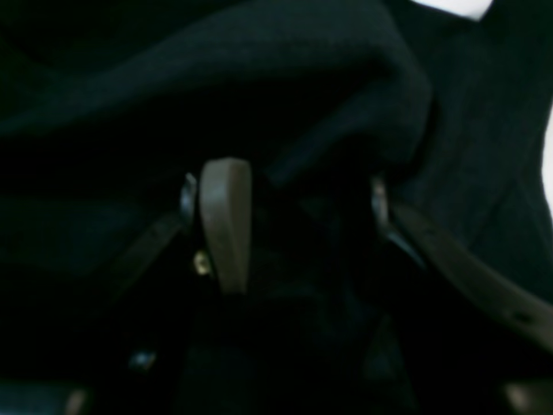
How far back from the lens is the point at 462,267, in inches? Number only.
2.5
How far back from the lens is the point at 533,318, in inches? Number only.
2.0
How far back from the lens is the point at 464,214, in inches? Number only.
4.5
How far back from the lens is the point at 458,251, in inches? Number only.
2.7
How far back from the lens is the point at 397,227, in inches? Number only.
3.1
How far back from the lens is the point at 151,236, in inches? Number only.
3.2
